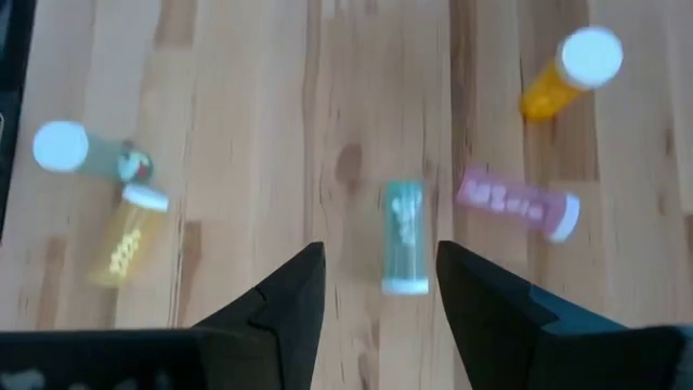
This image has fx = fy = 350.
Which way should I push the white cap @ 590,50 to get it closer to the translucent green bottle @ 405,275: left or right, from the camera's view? left
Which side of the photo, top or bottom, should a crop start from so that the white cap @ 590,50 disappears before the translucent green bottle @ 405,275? top
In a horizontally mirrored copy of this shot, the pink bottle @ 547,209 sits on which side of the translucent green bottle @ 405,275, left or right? left
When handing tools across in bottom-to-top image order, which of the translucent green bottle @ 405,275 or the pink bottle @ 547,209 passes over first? the translucent green bottle
